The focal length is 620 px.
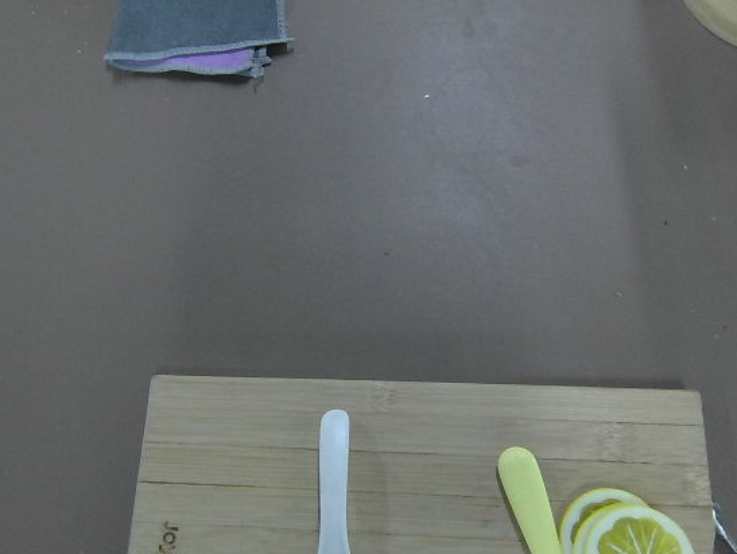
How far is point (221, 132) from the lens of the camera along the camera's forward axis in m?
0.450

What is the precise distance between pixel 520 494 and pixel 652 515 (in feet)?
0.225

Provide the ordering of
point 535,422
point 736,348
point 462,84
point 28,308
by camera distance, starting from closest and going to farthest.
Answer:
point 535,422
point 736,348
point 28,308
point 462,84

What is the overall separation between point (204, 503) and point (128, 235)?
18.9 cm

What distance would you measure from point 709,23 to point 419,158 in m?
0.232

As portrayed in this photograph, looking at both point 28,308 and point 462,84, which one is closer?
point 28,308

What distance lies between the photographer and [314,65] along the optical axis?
463 mm

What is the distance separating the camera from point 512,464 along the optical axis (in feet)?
1.142

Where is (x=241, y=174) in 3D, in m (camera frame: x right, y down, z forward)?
(-0.089, -0.072, 0.440)

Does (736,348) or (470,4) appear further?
(470,4)

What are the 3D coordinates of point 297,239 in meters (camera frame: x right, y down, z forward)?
(-0.048, -0.026, 0.423)

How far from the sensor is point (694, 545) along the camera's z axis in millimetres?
337

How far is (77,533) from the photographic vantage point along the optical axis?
372 millimetres

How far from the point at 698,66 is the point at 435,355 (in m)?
0.281

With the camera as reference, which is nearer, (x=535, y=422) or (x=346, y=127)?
(x=535, y=422)

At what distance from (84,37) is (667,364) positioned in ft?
1.568

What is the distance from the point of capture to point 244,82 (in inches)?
18.18

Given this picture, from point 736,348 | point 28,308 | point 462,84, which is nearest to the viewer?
point 736,348

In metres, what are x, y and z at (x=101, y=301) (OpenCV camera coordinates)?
(-0.179, 0.016, 0.417)

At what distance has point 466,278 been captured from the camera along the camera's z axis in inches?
16.06

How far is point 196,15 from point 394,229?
0.225 meters

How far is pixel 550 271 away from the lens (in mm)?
406

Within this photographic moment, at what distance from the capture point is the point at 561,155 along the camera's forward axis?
1.412 feet
